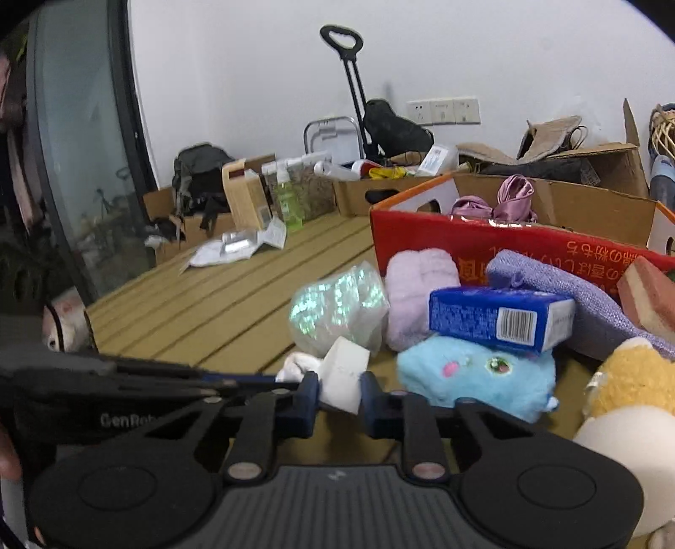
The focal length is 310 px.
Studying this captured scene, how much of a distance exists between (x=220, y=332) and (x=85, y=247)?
1.754m

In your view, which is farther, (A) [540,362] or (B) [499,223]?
(B) [499,223]

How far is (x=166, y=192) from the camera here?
1.474 meters

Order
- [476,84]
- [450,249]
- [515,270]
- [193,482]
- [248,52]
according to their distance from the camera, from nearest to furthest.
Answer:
1. [193,482]
2. [515,270]
3. [450,249]
4. [476,84]
5. [248,52]

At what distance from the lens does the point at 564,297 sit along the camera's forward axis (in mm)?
132

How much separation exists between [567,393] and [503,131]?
3.059 ft

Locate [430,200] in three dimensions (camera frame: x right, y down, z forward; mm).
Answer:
(108, -124, 347)

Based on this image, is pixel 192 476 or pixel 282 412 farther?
pixel 282 412

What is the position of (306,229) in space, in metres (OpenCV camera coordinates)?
(-0.055, -0.129, 0.526)

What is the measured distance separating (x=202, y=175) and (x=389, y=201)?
1.367 m

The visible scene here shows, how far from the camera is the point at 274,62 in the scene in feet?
3.557

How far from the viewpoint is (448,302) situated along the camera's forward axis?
0.162m

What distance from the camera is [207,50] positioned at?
1.215 metres

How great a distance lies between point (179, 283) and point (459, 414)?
17.38 inches

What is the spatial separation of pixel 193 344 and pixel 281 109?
4.350 ft

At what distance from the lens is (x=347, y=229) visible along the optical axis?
1.582 ft

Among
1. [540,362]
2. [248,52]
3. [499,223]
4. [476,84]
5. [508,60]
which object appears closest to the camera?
[540,362]

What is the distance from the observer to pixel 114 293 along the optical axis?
18.60 inches

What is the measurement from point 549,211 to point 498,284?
27.3 cm

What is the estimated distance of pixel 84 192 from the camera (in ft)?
4.096

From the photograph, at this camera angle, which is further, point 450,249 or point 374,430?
point 450,249

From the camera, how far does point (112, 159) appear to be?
4.237 feet

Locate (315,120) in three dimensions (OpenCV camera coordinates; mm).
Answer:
(-96, -772, 1152)
